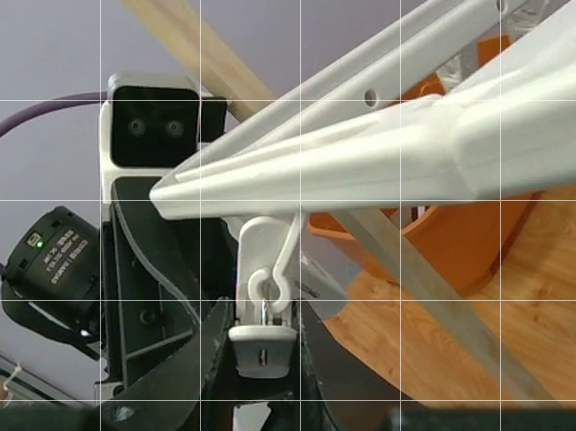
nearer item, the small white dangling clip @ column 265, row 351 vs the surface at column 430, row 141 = the surface at column 430, row 141
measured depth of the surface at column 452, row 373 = 0.668 m
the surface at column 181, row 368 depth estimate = 0.091 m
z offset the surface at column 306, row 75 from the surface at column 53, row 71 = 0.137 m
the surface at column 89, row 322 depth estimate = 0.285 m
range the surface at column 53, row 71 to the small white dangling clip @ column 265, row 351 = 0.728 m
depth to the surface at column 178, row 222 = 0.211 m
